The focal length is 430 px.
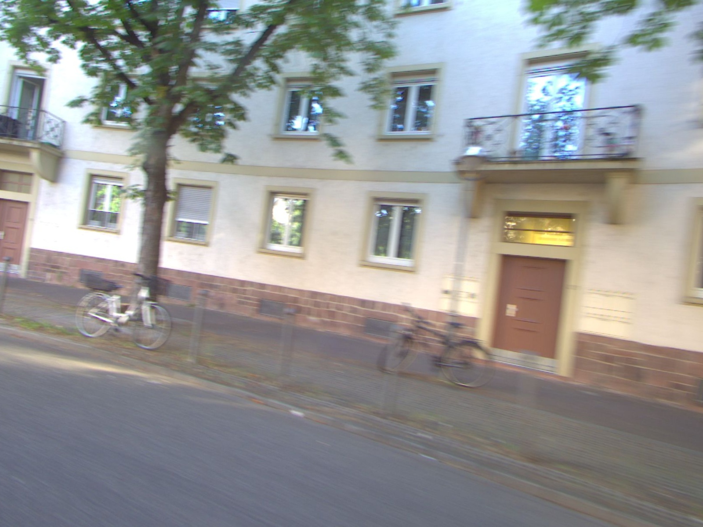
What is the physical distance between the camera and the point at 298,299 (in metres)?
11.1

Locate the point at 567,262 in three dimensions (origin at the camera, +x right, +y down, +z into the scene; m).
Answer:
(4.37, 0.00, 8.91)

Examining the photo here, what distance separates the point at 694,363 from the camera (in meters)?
7.48

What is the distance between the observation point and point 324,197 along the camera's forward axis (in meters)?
11.2

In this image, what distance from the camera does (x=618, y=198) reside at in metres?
7.80

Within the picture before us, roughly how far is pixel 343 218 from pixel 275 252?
6.76ft

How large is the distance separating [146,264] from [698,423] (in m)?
9.83

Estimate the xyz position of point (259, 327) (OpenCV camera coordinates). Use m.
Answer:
(-2.22, 1.49, 10.38)

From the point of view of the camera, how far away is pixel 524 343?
914cm

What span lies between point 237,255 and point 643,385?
9.57 m

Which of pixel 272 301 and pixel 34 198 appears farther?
pixel 34 198

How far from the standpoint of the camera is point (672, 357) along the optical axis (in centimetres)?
766

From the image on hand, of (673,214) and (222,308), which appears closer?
(673,214)

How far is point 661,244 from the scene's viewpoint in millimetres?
7978

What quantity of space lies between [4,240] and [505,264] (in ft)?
49.0

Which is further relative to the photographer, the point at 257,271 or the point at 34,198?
the point at 34,198

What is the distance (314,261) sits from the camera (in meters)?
11.1

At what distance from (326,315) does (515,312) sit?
440 centimetres

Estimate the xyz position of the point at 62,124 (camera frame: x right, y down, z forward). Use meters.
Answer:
(-9.00, -4.14, 13.29)

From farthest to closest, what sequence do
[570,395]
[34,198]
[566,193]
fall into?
[34,198]
[566,193]
[570,395]

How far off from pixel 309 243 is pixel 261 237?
145cm

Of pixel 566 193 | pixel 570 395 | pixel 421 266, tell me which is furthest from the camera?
pixel 421 266

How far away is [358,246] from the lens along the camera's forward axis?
1074 centimetres
